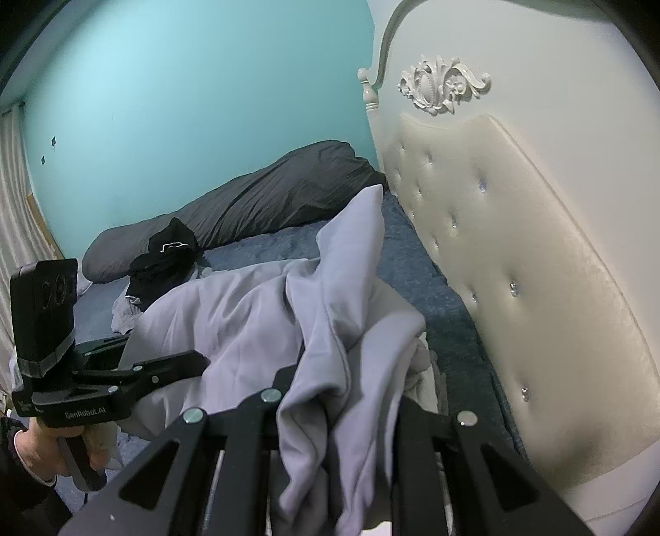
the surface at column 407, row 266 depth (from camera) ... 564 millimeters
distance camera to the cream tufted headboard at column 516, row 268 ... 228 millimeters
depth reading for the surface at column 368, row 491 ... 56 millimeters
camera-to-surface at column 424, row 417 distance ... 68 millimeters
larger camera distance the surface at column 522, row 325 or the surface at column 310, row 182 ... the surface at column 310, row 182
the surface at column 229, row 364 depth from viewpoint ... 140 millimeters
point-to-point distance the cream tufted headboard at column 516, row 268–the surface at column 214, row 133 ... 1239 millimeters
